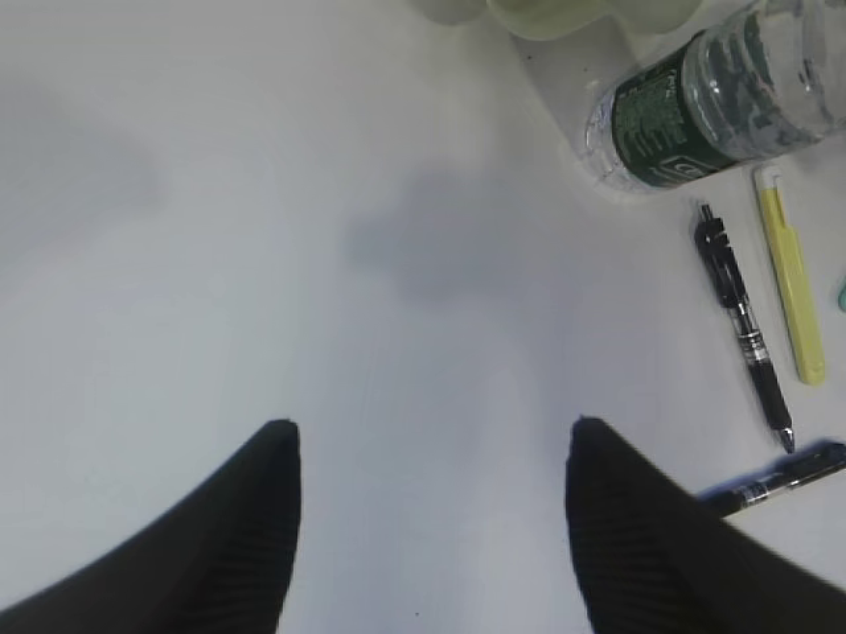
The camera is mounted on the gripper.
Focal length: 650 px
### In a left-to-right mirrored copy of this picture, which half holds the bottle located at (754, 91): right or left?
left

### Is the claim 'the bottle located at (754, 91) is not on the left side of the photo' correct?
yes

